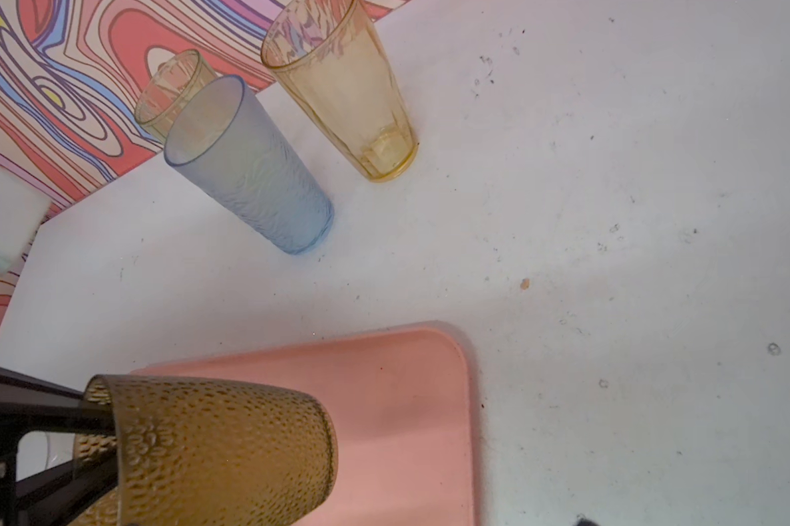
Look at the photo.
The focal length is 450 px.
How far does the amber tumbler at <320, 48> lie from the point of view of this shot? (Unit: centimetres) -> ~29.6 cm
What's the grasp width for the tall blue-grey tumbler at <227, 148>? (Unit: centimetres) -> ~6.9 cm
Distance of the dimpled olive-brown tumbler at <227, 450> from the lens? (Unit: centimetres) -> ~17.1 cm
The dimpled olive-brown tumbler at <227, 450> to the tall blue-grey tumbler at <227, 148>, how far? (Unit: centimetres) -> ~21.6 cm
